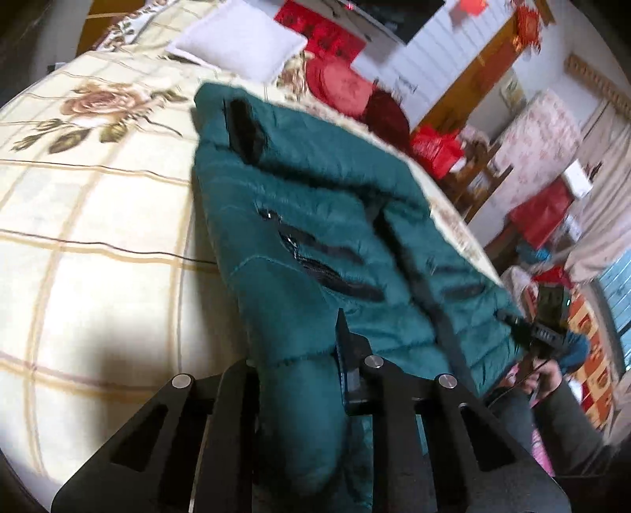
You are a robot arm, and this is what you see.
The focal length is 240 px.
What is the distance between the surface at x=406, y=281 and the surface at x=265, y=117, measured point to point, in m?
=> 0.247
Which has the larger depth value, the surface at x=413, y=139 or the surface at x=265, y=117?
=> surface at x=413, y=139
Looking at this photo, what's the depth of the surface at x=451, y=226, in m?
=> 0.680
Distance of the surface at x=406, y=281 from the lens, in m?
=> 0.248
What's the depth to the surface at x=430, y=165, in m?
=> 1.278
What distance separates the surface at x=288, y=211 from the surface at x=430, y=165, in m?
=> 1.389
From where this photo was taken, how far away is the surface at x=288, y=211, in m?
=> 0.226
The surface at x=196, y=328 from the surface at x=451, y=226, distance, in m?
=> 0.763
